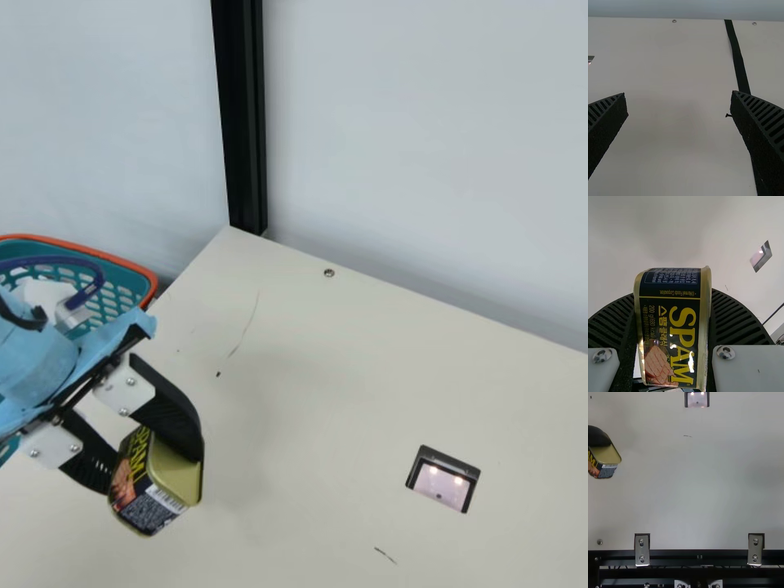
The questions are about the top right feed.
Tell me the distance between the camera and the black strip located at (737, 59). (Unit: cm) Round it.
=> 41 centimetres
Estimate the camera's range to the point at (722, 66). (Unit: cm) Round it.
=> 39 centimetres
Less than 20 centimetres between the lens and the point at (749, 79)? Answer yes or no.
=> No
Which one is more in the foreground, the point at (613, 145) or the point at (779, 33)?
=> The point at (613, 145)
Now determine: the point at (706, 116) or the point at (702, 165), which is farther from the camera?
=> The point at (706, 116)
Give me the depth of the point at (624, 54). (Unit: cm) Round it.
=> 42 centimetres
